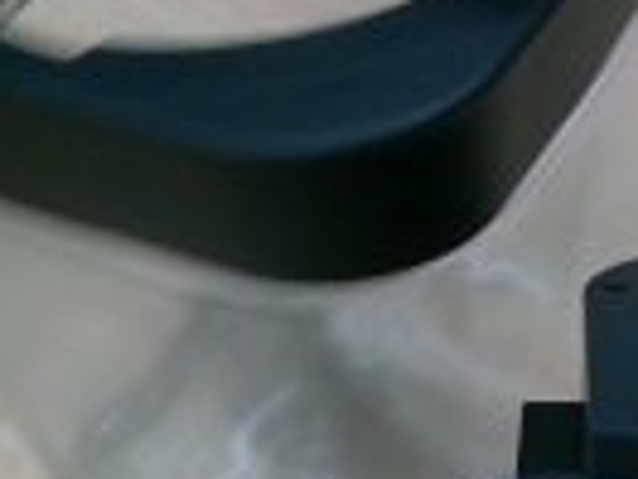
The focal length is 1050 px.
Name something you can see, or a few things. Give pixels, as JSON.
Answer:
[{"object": "glass jar", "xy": [263, 220]}]

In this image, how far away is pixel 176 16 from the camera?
10.49 inches

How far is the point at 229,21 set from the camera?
0.860 ft

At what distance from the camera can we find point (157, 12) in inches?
10.62

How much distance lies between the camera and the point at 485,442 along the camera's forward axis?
163mm

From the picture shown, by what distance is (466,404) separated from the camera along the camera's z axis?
16.9 cm

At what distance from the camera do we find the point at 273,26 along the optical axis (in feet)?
0.85

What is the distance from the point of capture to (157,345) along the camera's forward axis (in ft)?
0.62

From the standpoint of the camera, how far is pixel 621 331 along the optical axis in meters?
0.09
